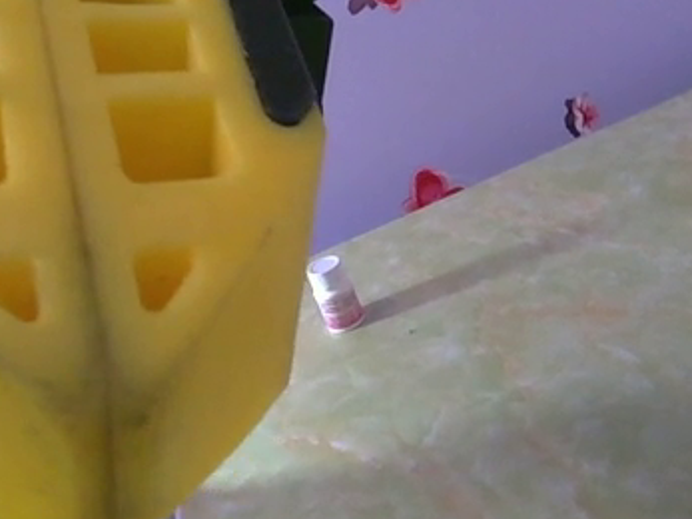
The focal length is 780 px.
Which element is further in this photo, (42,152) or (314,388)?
(314,388)

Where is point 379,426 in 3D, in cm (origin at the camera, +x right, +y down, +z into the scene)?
(2.0, 9.9, 46.2)

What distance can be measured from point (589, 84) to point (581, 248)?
305 millimetres

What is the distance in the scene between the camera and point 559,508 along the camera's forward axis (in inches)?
14.40

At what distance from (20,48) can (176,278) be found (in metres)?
0.027

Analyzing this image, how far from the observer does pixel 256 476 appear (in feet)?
1.509

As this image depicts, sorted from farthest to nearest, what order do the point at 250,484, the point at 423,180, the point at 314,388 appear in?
the point at 423,180, the point at 314,388, the point at 250,484

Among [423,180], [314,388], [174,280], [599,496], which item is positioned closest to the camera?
[174,280]

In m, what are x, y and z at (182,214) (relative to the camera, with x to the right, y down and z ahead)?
(-0.014, -0.004, 0.064)

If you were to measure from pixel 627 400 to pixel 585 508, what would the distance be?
0.076 metres

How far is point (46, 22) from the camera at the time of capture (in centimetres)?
7.2

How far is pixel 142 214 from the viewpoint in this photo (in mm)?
63

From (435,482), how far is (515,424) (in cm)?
5.6

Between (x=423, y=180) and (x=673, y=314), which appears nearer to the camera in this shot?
(x=673, y=314)

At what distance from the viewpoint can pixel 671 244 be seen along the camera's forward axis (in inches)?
20.71

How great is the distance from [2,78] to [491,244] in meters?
0.561

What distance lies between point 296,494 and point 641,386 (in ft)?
0.646

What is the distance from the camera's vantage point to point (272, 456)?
470 millimetres

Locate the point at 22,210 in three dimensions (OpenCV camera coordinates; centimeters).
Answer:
(-2.5, -0.4, 5.9)

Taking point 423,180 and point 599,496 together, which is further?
point 423,180

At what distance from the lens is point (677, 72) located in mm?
821

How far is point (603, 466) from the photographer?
1.247 feet

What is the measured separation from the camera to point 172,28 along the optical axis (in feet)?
0.254
